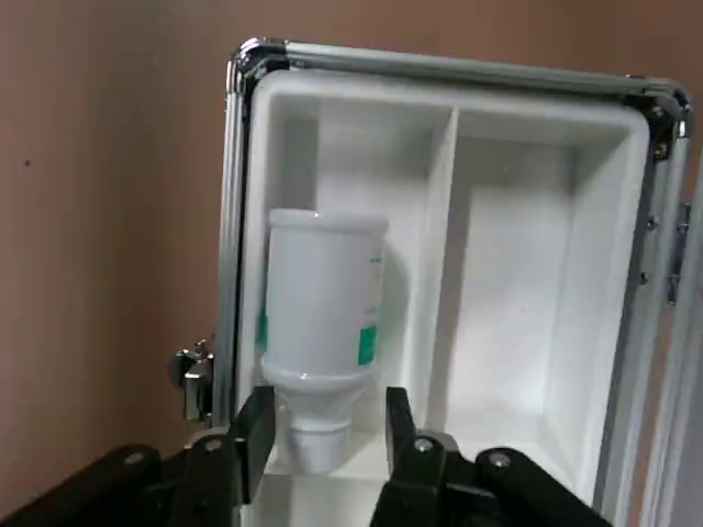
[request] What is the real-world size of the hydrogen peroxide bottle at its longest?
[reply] 9.7 centimetres
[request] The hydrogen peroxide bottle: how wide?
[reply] 4.2 centimetres
